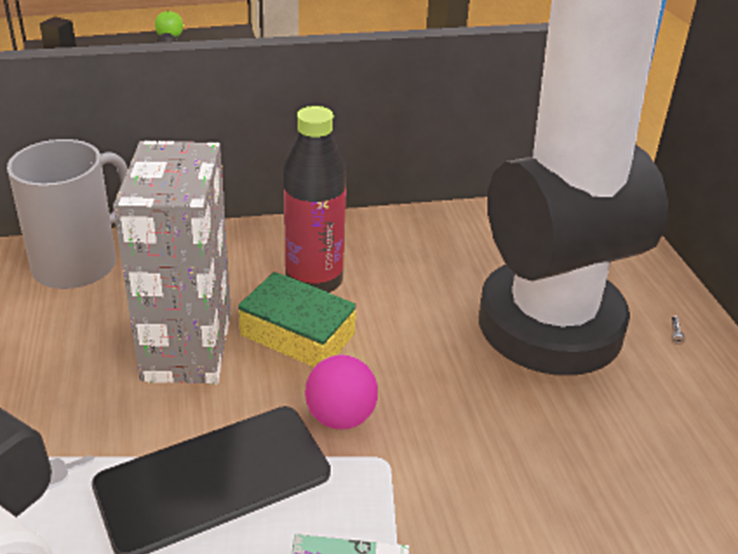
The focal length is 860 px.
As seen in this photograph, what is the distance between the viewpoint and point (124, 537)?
23.01 inches

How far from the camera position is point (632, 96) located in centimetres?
62.1

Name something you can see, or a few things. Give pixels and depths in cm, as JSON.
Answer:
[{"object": "mug", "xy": [65, 211], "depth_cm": 75.0}, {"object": "sponge", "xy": [296, 319], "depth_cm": 72.7}, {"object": "box", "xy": [174, 260], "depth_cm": 63.4}]

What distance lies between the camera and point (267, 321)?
0.73 m

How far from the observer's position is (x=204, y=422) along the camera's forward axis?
68.1cm

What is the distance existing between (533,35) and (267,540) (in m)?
0.57

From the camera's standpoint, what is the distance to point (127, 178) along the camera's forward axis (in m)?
0.63

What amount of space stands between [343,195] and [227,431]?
23.1 centimetres

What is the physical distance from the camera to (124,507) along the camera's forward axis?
60.3 centimetres

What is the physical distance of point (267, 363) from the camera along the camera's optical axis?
736mm

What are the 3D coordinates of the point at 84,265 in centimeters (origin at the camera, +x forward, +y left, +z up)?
(79.3, 26.5, 1.1)

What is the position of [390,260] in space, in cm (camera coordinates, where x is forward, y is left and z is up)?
(85.7, -2.1, 1.7)

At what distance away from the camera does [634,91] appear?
2.033 feet
